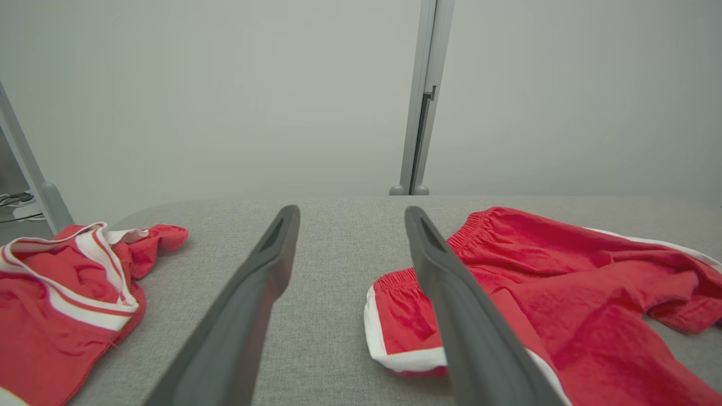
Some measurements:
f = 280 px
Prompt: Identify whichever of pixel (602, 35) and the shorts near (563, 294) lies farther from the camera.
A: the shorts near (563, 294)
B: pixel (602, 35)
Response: B

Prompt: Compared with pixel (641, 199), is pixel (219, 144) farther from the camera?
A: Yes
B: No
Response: A

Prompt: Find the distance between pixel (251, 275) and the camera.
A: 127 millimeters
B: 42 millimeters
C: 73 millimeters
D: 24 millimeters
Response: C

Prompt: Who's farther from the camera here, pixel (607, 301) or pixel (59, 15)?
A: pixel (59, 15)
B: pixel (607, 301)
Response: A

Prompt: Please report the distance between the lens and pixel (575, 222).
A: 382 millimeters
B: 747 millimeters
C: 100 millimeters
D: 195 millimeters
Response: A

